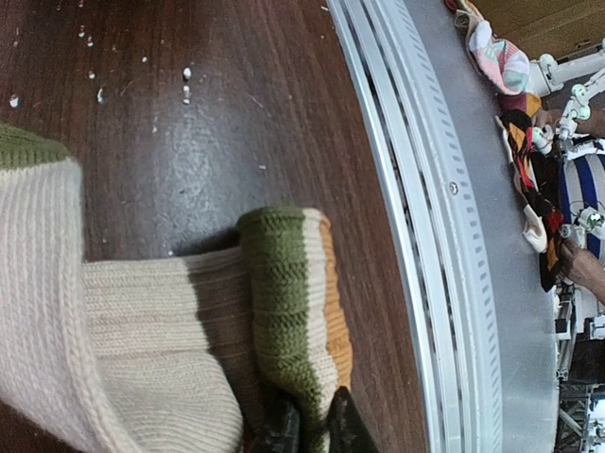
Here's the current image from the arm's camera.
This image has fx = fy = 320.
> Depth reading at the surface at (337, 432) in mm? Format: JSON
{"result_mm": 68}
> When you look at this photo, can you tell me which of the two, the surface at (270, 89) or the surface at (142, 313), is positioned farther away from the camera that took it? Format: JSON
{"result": "surface at (270, 89)"}
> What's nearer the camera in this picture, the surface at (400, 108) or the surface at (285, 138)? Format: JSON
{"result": "surface at (285, 138)"}
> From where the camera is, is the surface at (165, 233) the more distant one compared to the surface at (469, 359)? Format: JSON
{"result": false}
